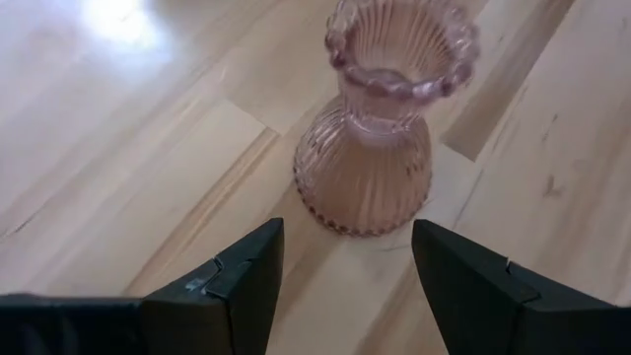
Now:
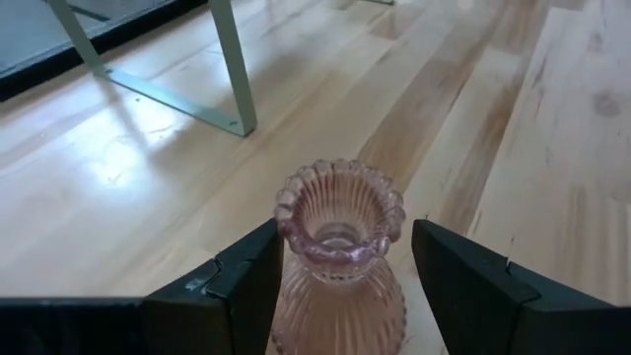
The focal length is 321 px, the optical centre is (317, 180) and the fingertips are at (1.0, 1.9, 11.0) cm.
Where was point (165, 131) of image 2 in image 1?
out of view
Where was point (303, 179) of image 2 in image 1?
[358, 4]
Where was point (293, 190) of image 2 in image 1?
[346, 16]
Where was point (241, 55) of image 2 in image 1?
out of view
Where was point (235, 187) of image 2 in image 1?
[260, 36]
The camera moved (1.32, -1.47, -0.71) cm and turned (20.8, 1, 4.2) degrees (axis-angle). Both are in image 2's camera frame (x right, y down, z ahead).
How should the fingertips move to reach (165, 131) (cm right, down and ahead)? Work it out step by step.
Same point in image 1: out of view, so can't triangulate
Depth by eye ≈ 26.5 cm
Right of the camera ≈ -12.7 cm
Down from the camera ≈ -4.1 cm
Offset = (right, down, depth) − fingertips = (-12.7, -4.1, 26.5) − (1.0, 1.9, 11.0) = (-13.7, -6.0, 15.5) cm
Between the fingers? no
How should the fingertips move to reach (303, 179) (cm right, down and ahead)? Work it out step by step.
Same point in image 1: (358, 4)
Lens distortion: small
Without the rotation = (358, 4) rotated by (-20.8, -1, -4.2) degrees = (340, 133)
Disparity in y = 133 − 179 = -46 px
Pixels from centre = 133 − 180 = -47 px
Depth = (focal length × move down − pixels from centre × move ahead) / disparity = (321 × (-1.47) − (-47) × (-0.71)) / (-46) = (-471.87 − 33.37) / (-46) = -505.24 / (-46) = 11.0 cm
Right of the camera = (x − centre x) × depth / focal length = (303 − 317) × 11.0 / 321 = -0.5 cm
Down from the camera = (y − centre y) × depth / focal length = (179 − 180) × 11.0 / 321 = 0.0 cm
Offset = (right, down, depth) − fingertips = (-0.5, 0.0, 11.0) − (1.0, 1.9, 11.0) = (-1.5, -1.9, 0.0) cm
Between the fingers? maybe
